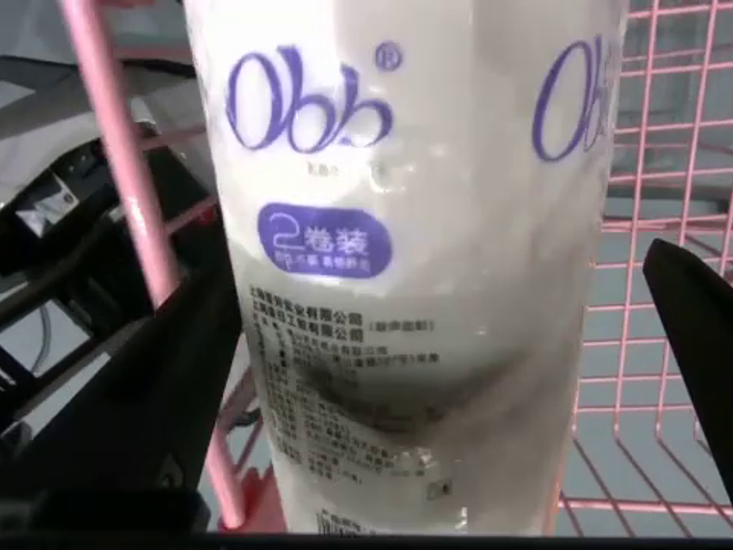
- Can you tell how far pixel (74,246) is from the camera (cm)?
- Roughly 75.8cm from the viewpoint.
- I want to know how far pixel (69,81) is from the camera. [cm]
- 63.6cm, roughly.
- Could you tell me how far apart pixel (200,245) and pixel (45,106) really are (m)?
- It's about 0.242m.
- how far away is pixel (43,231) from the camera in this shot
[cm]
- Roughly 75.7cm.
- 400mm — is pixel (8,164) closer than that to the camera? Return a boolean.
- false
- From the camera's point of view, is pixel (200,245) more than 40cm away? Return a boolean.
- true
